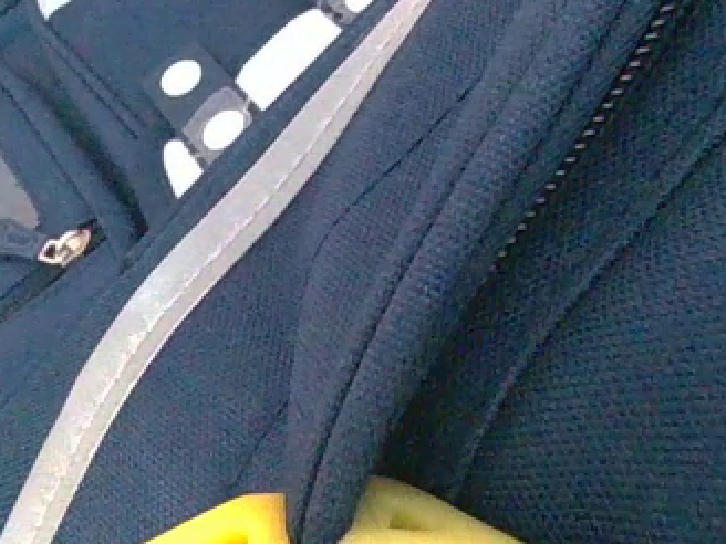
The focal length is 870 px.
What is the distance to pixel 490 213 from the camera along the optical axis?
0.083 metres

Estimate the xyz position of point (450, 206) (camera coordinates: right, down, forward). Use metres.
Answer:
(0.008, -0.006, 0.083)

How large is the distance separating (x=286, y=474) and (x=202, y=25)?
0.250 meters

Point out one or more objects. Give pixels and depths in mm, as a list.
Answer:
- student bag [545, 186]: 88 mm

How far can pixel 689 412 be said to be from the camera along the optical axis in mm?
88

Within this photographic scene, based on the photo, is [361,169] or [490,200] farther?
[361,169]

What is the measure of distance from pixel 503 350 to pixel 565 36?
0.032 m

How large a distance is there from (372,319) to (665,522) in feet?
0.111

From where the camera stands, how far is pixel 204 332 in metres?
0.121

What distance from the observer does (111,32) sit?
311mm

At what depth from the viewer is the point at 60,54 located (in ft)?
1.023

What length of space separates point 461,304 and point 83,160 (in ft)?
0.786

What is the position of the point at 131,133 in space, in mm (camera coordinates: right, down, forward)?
(-80, -48, 293)

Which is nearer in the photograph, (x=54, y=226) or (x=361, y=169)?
(x=361, y=169)

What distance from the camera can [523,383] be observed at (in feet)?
0.298

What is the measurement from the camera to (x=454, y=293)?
8.3cm

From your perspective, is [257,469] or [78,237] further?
[78,237]

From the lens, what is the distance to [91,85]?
302 millimetres
